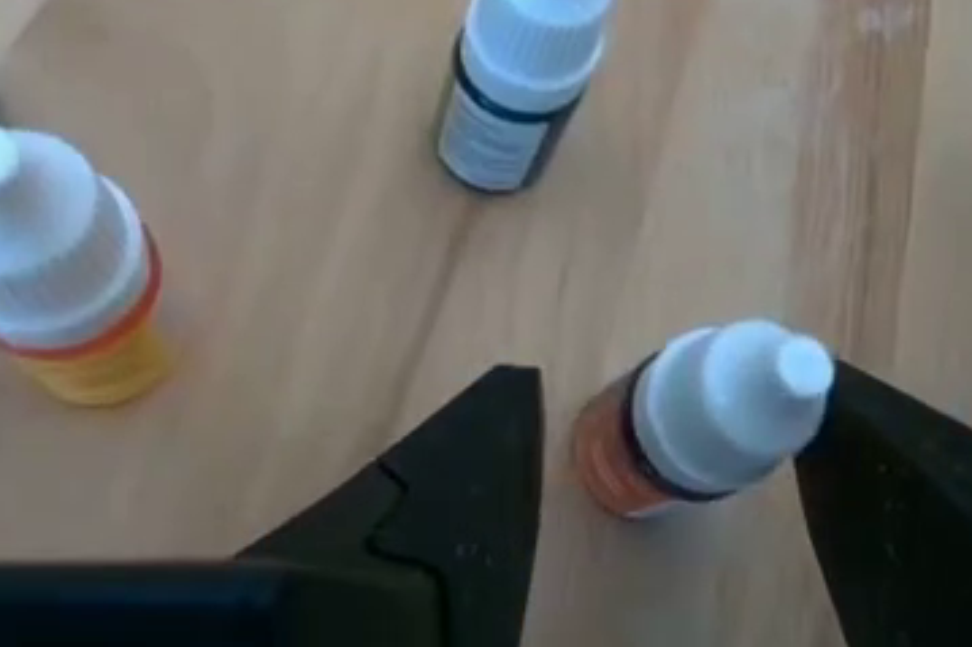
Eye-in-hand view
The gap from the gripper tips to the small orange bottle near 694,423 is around 0.021 meters.
